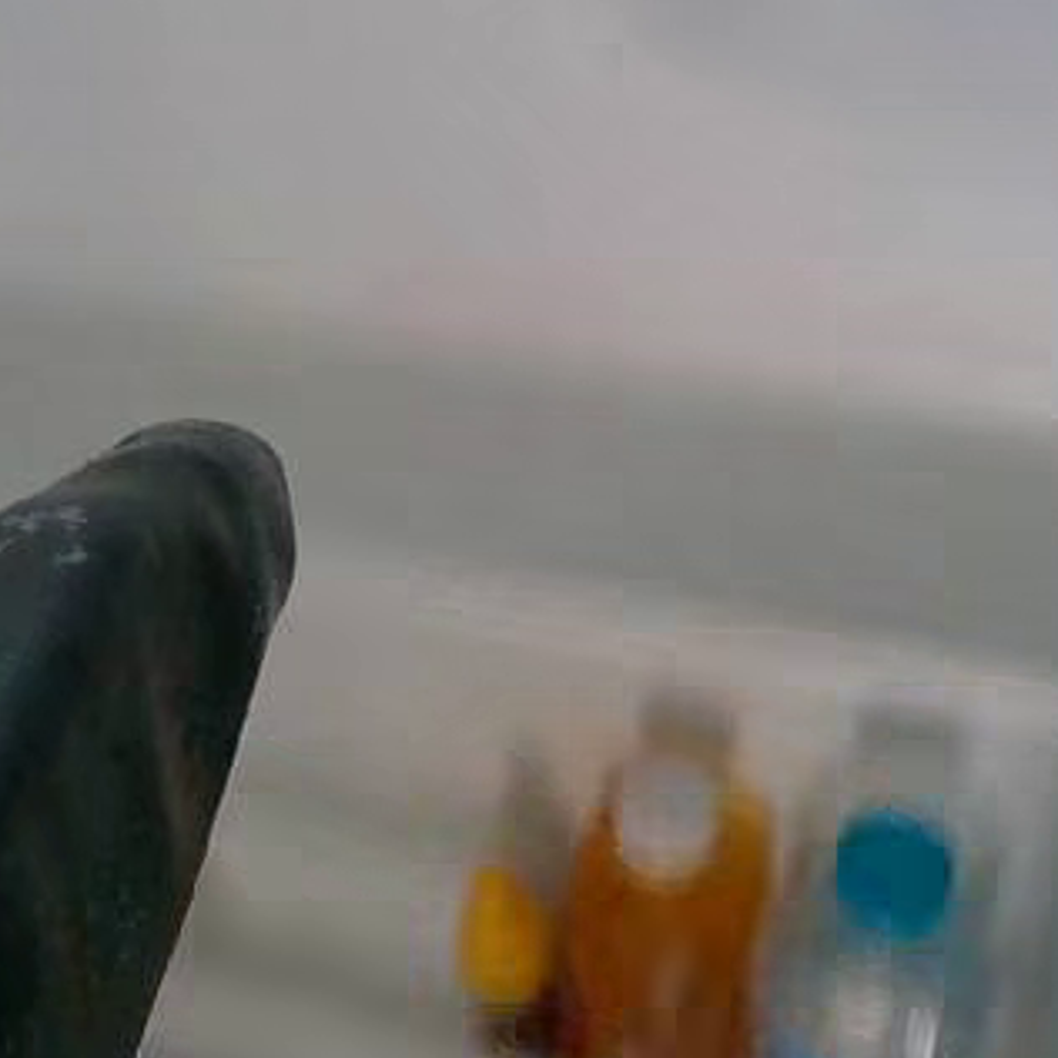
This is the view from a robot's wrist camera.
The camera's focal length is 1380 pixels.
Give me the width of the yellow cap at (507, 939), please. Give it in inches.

Roughly 1.1 inches.

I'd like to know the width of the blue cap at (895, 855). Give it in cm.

roughly 2.9 centimeters

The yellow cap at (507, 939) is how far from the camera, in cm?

Somewhere near 43.3 centimeters.

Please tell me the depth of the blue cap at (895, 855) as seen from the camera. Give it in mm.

343 millimeters from the camera.

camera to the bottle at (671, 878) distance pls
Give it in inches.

It's about 15.7 inches away.

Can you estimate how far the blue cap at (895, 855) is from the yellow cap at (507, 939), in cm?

~14.9 centimeters

